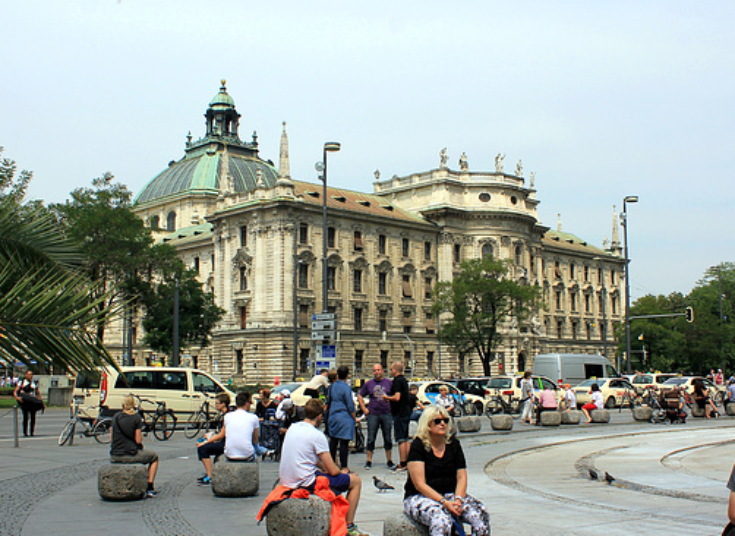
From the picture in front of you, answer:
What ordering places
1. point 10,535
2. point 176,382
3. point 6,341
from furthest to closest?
point 176,382 → point 10,535 → point 6,341

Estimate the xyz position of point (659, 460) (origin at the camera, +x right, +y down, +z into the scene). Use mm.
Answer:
(5935, 3913, 17317)

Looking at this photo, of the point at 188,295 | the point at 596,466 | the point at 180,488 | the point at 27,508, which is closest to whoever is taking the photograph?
the point at 27,508

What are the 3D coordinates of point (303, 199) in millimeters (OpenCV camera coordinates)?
(-5662, -6045, 76500)

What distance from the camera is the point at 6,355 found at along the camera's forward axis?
15.5 ft

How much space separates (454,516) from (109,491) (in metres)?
6.45

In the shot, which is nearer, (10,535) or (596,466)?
(10,535)

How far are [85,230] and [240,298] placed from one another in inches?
794

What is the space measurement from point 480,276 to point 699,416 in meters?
42.2

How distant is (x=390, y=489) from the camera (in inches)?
517

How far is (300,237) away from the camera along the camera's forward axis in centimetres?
7587

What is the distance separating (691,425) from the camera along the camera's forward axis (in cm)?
2888

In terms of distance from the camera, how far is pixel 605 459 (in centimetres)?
1779

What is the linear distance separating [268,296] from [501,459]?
57461 mm

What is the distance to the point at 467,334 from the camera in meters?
75.5

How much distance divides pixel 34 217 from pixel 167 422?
20449 mm

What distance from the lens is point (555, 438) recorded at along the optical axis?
933 inches

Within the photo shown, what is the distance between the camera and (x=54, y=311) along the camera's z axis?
4832 mm

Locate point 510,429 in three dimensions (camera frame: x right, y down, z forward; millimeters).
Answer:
(4445, 5039, 26587)

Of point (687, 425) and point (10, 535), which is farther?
point (687, 425)

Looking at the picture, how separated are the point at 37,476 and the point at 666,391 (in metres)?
22.9

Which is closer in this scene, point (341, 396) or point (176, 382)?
point (341, 396)

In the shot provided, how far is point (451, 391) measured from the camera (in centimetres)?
3603
